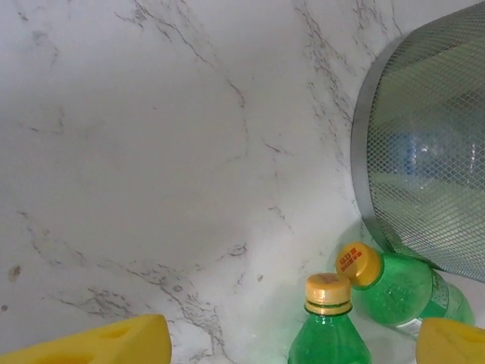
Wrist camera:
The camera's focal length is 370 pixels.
Is the strip of image to the left of the yellow cap at (358, 262) narrower than the strip to its right?
[A] no
[B] yes
Answer: [A]
If a scanner read this picture from top to bottom, which of the yellow cap at (358, 262) or the green bottle at (330, 360) would get scanned last?
[A] the yellow cap
[B] the green bottle
Answer: [B]
Seen from the wrist camera, if a straight sideways move brings the gripper against the yellow cap at (358, 262), which side of the yellow cap at (358, 262), right or left, gets touched?
[A] right
[B] left
Answer: [B]
